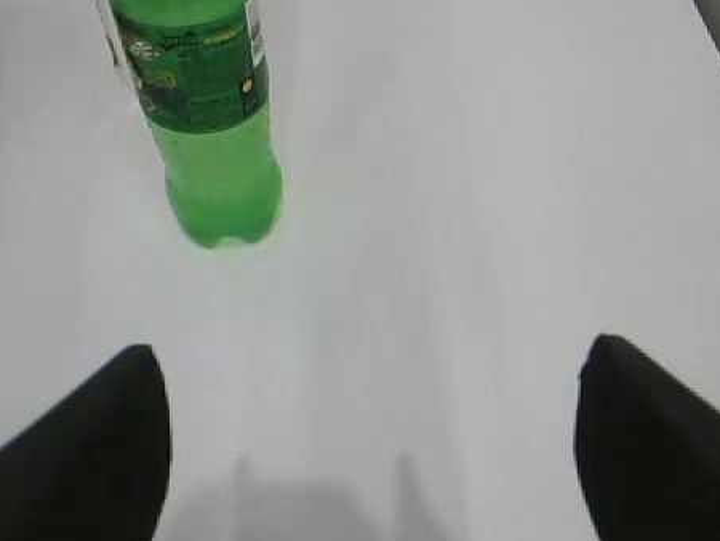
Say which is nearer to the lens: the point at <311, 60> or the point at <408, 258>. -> the point at <408, 258>
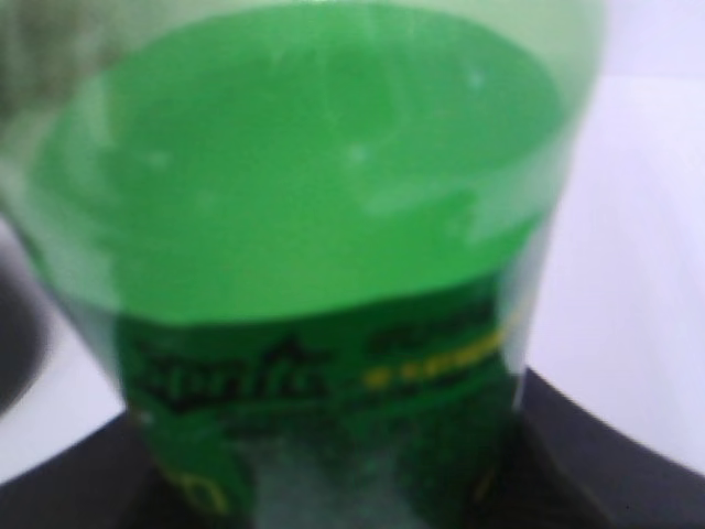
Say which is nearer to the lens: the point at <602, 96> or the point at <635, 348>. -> the point at <635, 348>
